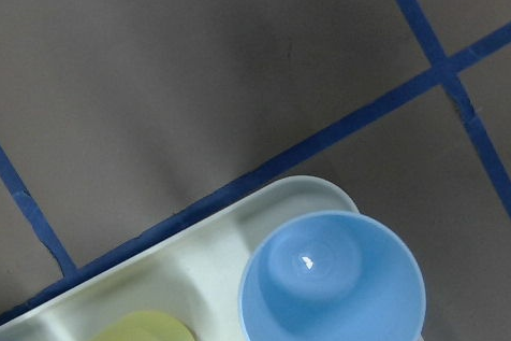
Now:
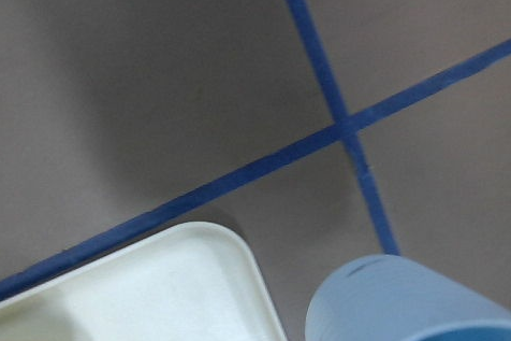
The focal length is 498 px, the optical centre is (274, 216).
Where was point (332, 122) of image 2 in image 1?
[428, 66]
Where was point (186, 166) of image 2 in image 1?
[283, 124]
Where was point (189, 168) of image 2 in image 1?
[286, 126]
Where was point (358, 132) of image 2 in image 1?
[458, 74]
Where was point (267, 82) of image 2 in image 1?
[358, 32]
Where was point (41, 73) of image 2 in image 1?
[146, 48]
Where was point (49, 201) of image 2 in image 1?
[159, 168]
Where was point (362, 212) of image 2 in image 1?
[471, 159]
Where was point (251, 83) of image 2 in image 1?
[342, 35]
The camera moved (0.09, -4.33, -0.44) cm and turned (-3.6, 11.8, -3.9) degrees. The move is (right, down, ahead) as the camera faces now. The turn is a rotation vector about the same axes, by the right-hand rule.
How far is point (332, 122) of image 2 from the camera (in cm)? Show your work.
Match in image 1: (428, 66)
Lens distortion: small
With the camera's turn undone = (428, 66) rotated by (3.6, -11.8, 3.9) degrees = (333, 46)
Shift in y = 46 − 122 = -76 px
Pixels from centre = 46 − 216 = -170 px
Depth = (focal length × move down − pixels from centre × move ahead) / shift = (498 × (-4.33) − (-170) × (-0.44)) / (-76) = (-2156.34 − 74.8) / (-76) = -2231.14 / (-76) = 29.4 cm
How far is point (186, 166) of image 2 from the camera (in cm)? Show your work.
Match in image 1: (283, 124)
Lens distortion: small
With the camera's turn undone = (283, 124) rotated by (3.6, -11.8, 3.9) degrees = (186, 87)
Shift in y = 87 − 166 = -79 px
Pixels from centre = 87 − 216 = -129 px
Depth = (focal length × move down − pixels from centre × move ahead) / shift = (498 × (-4.33) − (-129) × (-0.44)) / (-79) = (-2156.34 − 56.76) / (-79) = -2213.1 / (-79) = 28.0 cm
